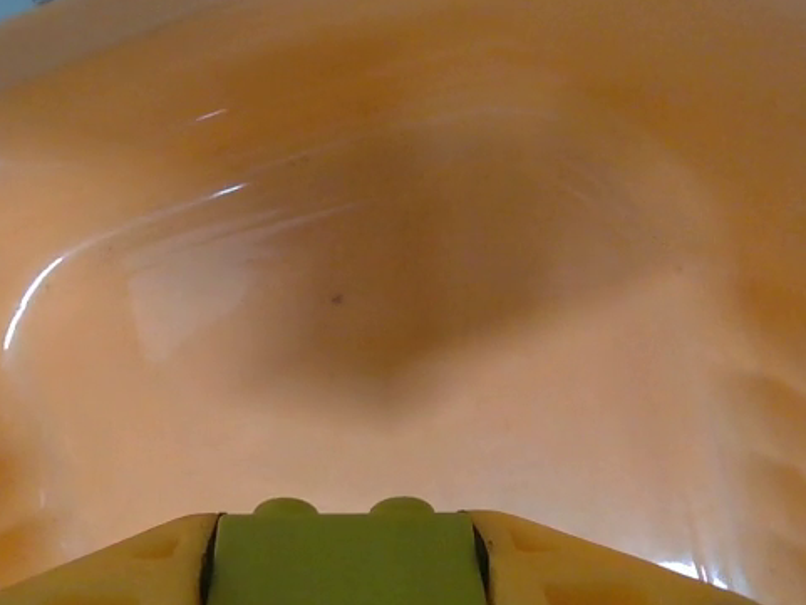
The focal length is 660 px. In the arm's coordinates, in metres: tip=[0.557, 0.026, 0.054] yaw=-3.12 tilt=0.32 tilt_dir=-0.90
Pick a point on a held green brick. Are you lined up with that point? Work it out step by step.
Held green brick: pixel (339, 590)
Going straight down, the gripper lands at: (343, 545)
Offset right in the picture ~ 0.003 m
Offset up in the picture ~ 0.004 m
Picture right, in the arm's axes = (cos(yaw), sin(yaw)) = (cos(-3.12), sin(-3.12)) = (-1.000, -0.022)
Picture up, in the arm's axes = (-sin(yaw), cos(yaw)) = (0.022, -1.000)
Move = offset right * picture right + offset up * picture up = 0.003 * (-1.000, -0.022) + 0.004 * (0.022, -1.000) = (-0.003, -0.004) m
New position = tip + move = (0.557, 0.026) + (-0.003, -0.004) = (0.554, 0.022) m
Distance to move = sqrt((-0.003)**2 + (-0.004)**2) = 0.005 m
Lined up (within 0.02 m)? 0.005 < 0.02, so yes
